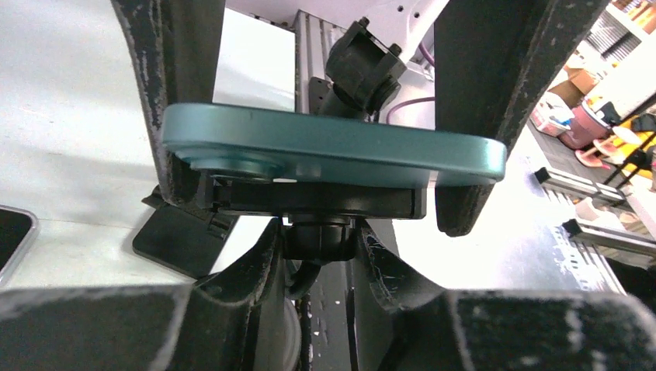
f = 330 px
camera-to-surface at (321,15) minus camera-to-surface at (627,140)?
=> -2.217 m
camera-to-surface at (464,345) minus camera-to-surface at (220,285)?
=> -0.045 m
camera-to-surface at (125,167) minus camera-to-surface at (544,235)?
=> -0.238 m
